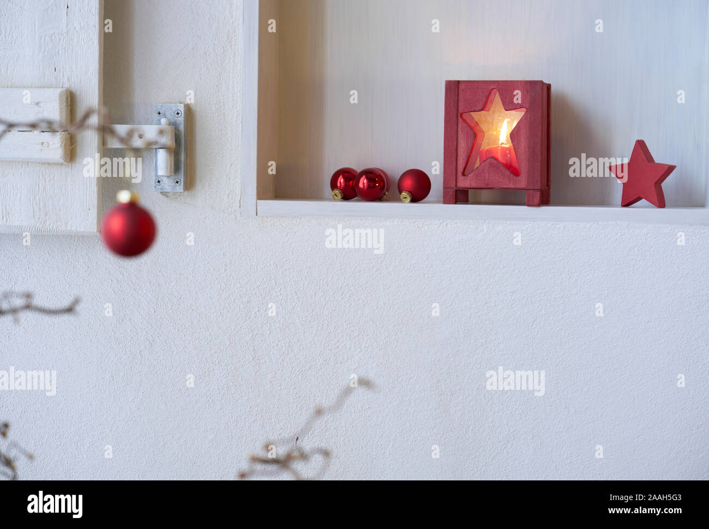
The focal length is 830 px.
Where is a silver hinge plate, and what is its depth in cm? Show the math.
Pixel: (179, 148)
Opposite edges: (173, 192), (174, 103)
Apparent size = sqrt((174 - 173)^2 + (192 - 103)^2) = 89 px
True size ≈ 10.7 cm
Depth = focal length * true size / apparent size = 830 * 10.7 / 89 = 99.8 cm
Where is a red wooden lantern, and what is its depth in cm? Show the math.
Pixel: (497, 139)
Opposite edges: (493, 188), (501, 81)
Apparent size = sqrt((501 - 493)^2 + (188 - 81)^2) = 107 px
True size ≈ 12.2 cm
Depth = focal length * true size / apparent size = 830 * 12.2 / 107 = 94.6 cm
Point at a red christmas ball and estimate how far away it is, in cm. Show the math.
Pixel: (127, 226)
Opposite edges: (125, 191), (130, 256)
Apparent size = sqrt((130 - 125)^2 + (256 - 191)^2) = 65 px
True size ≈ 5.4 cm
Depth = focal length * true size / apparent size = 830 * 5.4 / 65 = 69.0 cm
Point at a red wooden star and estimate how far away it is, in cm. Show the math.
Pixel: (642, 177)
Opposite edges: (637, 141), (650, 203)
Apparent size = sqrt((650 - 637)^2 + (203 - 141)^2) = 63 px
True size ≈ 7.2 cm
Depth = focal length * true size / apparent size = 830 * 7.2 / 63 = 94.9 cm
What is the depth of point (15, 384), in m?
1.033
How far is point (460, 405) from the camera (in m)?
1.004
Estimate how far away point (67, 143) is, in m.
0.948
